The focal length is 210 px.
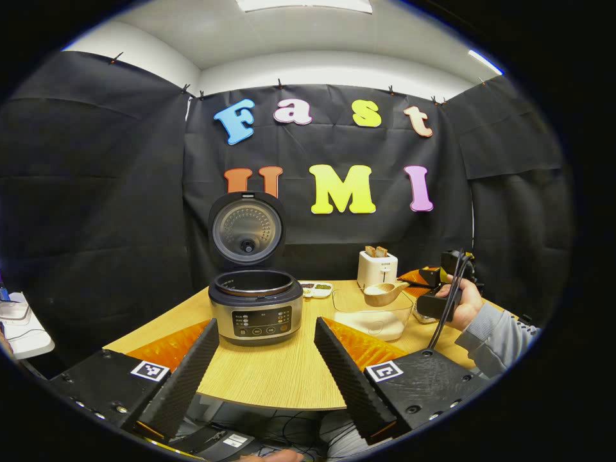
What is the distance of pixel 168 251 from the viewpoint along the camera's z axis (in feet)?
2.780

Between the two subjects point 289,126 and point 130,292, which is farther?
point 289,126

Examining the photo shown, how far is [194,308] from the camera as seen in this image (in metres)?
0.550

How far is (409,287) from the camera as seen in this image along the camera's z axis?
403 millimetres

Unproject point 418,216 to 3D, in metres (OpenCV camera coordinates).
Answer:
(0.640, -0.093, 1.056)

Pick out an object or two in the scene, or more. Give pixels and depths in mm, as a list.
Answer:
- light wooden spoon [385,292]: 388 mm
- dark control panel [262,323]: 374 mm
- pale wooden table [276,378]: 280 mm

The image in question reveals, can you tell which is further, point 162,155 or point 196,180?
point 196,180

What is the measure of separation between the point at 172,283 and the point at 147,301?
185mm

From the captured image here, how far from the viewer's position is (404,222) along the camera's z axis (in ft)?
3.461

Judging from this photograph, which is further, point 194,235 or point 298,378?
point 194,235

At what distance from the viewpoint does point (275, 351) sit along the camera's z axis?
37.8 cm

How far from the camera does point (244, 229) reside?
21.34 inches

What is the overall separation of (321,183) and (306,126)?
1.340 ft

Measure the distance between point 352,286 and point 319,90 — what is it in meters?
1.325

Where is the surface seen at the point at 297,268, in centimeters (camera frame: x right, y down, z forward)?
(-5.1, 21.9, 103.3)

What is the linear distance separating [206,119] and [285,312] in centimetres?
129.3

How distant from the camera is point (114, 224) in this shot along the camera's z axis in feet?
1.849

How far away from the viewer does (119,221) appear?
587mm
